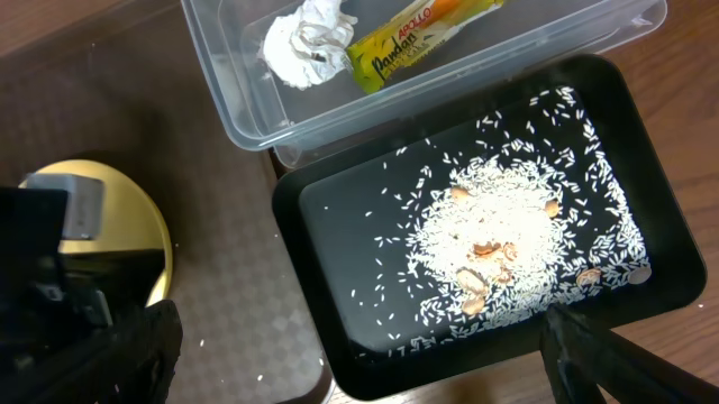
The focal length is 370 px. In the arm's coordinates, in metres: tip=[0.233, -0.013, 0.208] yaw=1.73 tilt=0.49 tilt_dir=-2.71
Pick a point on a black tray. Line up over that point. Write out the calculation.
Black tray: pixel (371, 379)
Going straight down, the gripper lands at: (393, 251)
Error right in the image ≈ -0.018 m
Error up in the image ≈ -0.105 m
Image right, in the arm's axes = (cos(yaw), sin(yaw)) = (cos(1.73), sin(1.73)) = (-0.159, 0.987)
Image up, in the arm's axes = (-sin(yaw), cos(yaw)) = (-0.987, -0.159)
Move = error right · image right + error up · image up = -0.018 · (-0.159, 0.987) + (-0.105) · (-0.987, -0.159) = (0.106, -0.001) m
New position = tip + move = (0.233, -0.013) + (0.106, -0.001) = (0.339, -0.014) m
Length of the move = √(0.106² + (-0.001)²) = 0.106 m
Already lined up (within 0.02 m)? 0.106 ≥ 0.02, so no
